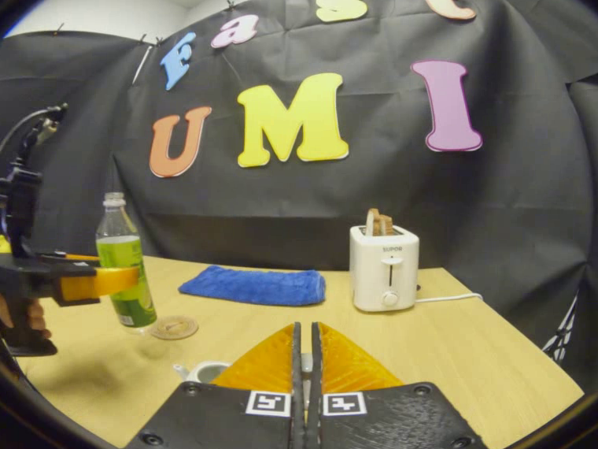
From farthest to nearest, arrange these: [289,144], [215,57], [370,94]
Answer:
[215,57], [289,144], [370,94]

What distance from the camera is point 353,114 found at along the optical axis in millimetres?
625

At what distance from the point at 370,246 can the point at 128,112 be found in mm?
1344

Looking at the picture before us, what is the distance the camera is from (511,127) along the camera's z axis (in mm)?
442

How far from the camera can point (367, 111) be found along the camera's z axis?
60.8cm

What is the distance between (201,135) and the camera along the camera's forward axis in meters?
0.812

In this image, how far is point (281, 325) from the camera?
0.423m

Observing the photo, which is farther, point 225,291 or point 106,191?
point 106,191

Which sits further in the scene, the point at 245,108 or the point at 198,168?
the point at 198,168

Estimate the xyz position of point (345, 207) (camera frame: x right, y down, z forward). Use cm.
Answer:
(12.4, -5.1, 66.6)

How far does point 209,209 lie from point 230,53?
0.722 metres

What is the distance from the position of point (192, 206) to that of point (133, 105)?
2.627 feet

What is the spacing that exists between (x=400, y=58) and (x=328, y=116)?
0.321 meters

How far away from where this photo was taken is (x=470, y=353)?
256 millimetres

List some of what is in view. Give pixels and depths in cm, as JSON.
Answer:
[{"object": "white toaster", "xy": [385, 277], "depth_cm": 43.2}, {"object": "wooden table", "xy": [474, 365], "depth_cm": 22.5}, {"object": "round coaster", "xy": [174, 328], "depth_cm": 37.9}, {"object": "bottle", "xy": [137, 307], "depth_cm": 24.3}, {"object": "folded blue cloth", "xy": [253, 287], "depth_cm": 57.5}, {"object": "open white teapot", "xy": [202, 372], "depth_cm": 20.6}]

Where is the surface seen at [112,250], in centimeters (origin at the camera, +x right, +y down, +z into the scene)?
(-21.6, 3.6, 22.9)

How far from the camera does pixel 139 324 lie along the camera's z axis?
24.3 centimetres

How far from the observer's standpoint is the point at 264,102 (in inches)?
28.33
